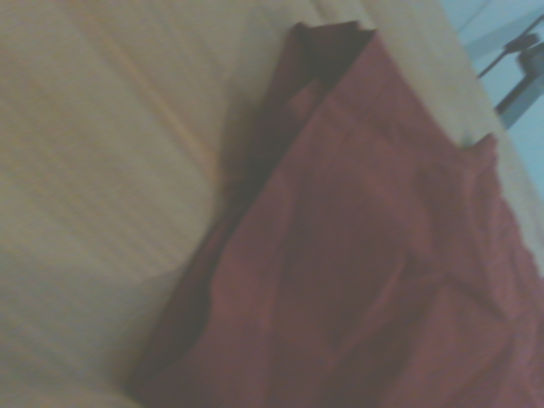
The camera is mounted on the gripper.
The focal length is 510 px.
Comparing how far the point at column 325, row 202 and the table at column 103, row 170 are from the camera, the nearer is the table at column 103, row 170.
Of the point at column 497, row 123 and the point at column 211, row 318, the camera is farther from the point at column 497, row 123.
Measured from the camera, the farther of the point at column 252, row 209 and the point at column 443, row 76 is the point at column 443, row 76.
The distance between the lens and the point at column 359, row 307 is 18.6 cm.
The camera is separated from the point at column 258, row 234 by 17.7 cm.
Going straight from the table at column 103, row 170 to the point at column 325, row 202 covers 8.2 cm.
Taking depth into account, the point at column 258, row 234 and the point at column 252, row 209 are 0.9 cm apart.
